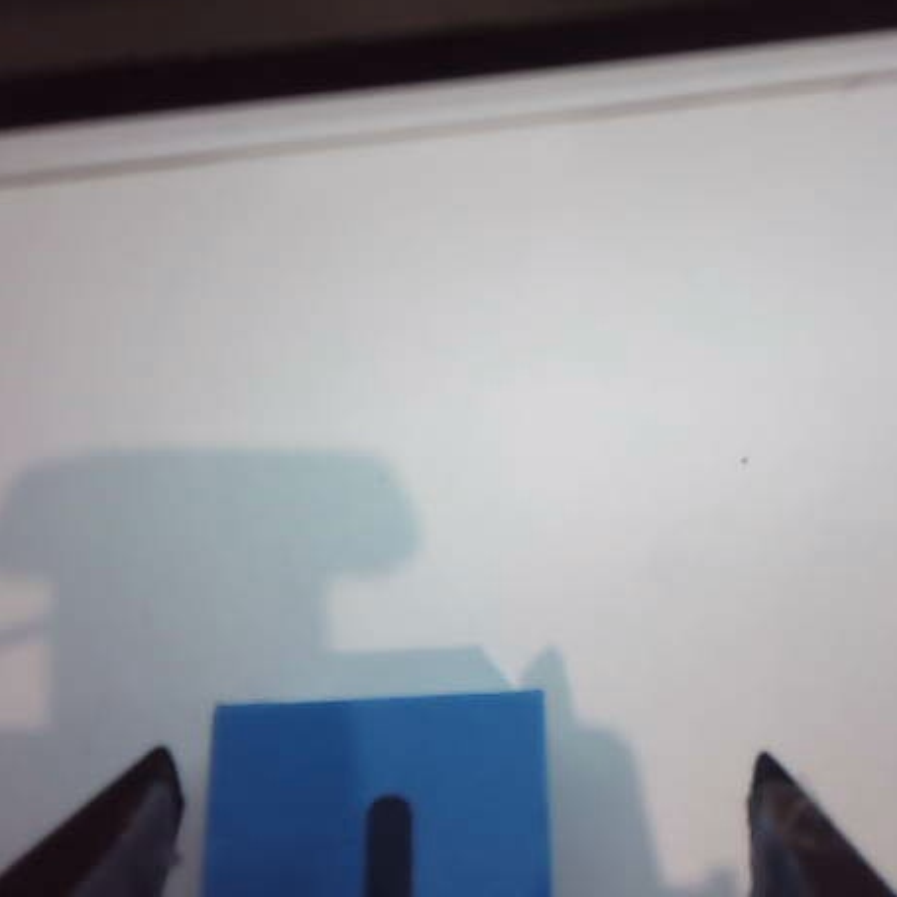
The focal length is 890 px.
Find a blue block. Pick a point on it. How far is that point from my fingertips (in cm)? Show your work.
Where the fingertips would meet: pixel (460, 785), depth: about 9.5 cm
Blue block: pixel (301, 770), depth: about 13.0 cm
Forward = object depth - fingertip depth = 13.0 - 9.5 = 3.5 cm
Right of the fingertips: about -2.6 cm
Down from the fingertips: about 1.2 cm
Straight-line distance = sqrt(forward^2 + right^2 + down^2) = sqrt(3.5^2 + (-2.6)^2 + 1.2^2) = 4.5 cm
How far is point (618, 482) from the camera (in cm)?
19.9
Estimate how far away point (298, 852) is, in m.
0.126
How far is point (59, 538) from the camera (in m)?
0.187
